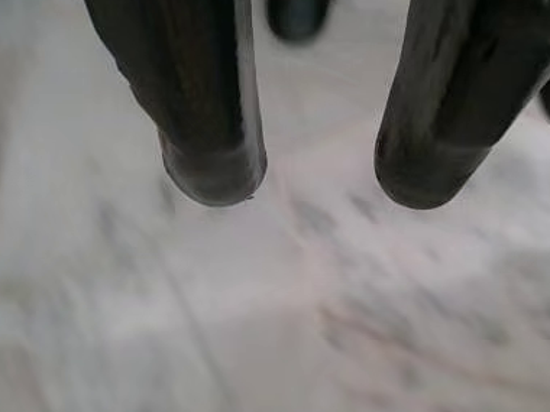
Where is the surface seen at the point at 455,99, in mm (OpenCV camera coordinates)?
(22, -13, 67)

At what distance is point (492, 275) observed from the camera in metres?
0.65

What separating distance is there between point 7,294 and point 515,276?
1.897ft

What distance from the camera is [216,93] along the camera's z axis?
7.2 cm

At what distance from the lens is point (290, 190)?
2.100 ft

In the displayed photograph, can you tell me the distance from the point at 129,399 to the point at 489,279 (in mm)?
438

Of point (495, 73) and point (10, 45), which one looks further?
point (10, 45)

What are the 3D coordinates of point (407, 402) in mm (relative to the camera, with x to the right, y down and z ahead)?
(157, 234, 657)

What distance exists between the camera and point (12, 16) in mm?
625

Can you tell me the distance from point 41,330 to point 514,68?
676mm

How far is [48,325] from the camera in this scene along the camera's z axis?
652 millimetres

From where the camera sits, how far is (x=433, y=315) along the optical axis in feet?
2.13

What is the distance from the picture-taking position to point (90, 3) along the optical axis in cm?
6.4

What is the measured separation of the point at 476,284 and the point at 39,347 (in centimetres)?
50.3

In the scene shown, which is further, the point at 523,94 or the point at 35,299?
the point at 35,299

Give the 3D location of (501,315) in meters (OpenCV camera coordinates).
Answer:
(0.268, 0.131, 0.652)

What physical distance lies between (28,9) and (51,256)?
0.870 feet

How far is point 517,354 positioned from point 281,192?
344 mm

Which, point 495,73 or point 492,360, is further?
point 492,360

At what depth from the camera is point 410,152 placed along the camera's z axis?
83 millimetres

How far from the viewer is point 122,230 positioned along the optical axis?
2.114ft
